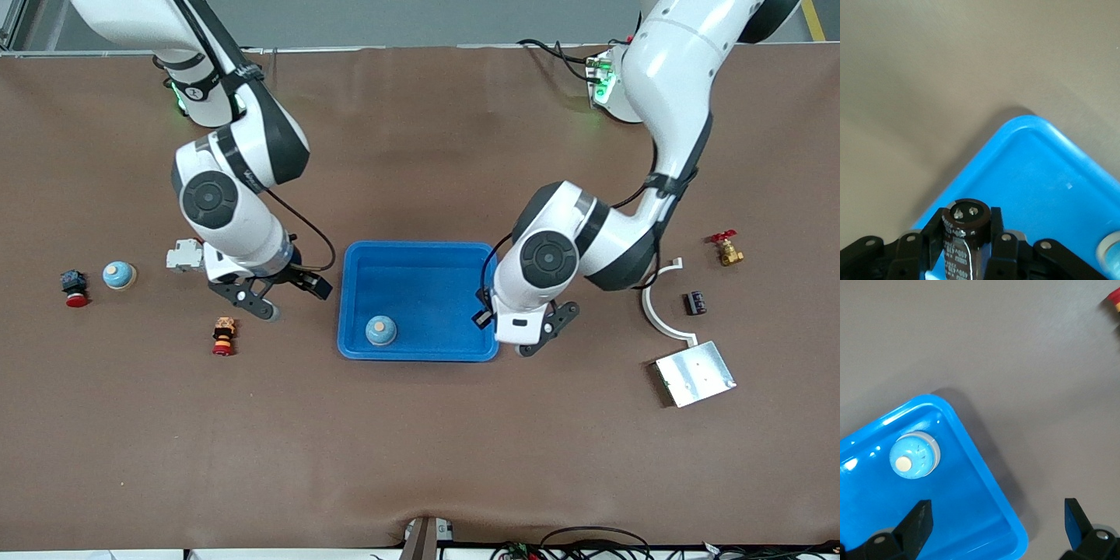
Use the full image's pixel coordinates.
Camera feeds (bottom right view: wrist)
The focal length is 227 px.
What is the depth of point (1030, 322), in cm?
28.5
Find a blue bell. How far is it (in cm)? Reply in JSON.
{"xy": [914, 454], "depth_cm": 28.2}
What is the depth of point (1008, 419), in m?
0.31
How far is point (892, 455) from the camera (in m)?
0.28
